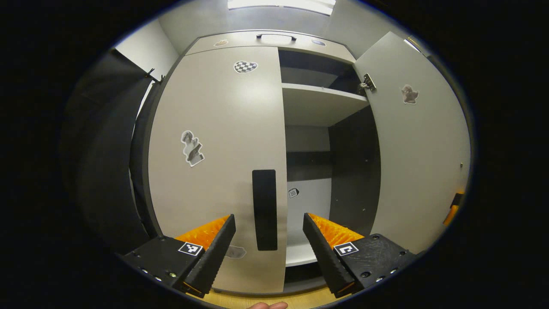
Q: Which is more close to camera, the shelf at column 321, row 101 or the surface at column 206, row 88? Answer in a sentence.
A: For the shelf at column 321, row 101 versus the surface at column 206, row 88, closer to the camera is the surface at column 206, row 88.
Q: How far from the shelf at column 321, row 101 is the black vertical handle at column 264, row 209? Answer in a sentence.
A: The actual distance between the black vertical handle at column 264, row 209 and the shelf at column 321, row 101 is close to 28.0 centimetres.
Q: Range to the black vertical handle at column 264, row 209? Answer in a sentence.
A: By my estimate, the black vertical handle at column 264, row 209 is 15.5 centimetres from the camera.
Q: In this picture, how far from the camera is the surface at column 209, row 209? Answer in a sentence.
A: Measured from the camera, the surface at column 209, row 209 is 17.6 centimetres away.
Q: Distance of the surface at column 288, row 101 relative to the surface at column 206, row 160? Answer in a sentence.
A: A straight line from the surface at column 206, row 160 to the surface at column 288, row 101 would be 22.4 centimetres long.
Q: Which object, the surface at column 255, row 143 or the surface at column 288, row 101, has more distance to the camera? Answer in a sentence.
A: Of the surface at column 255, row 143 and the surface at column 288, row 101, the camera is farther from the surface at column 288, row 101.
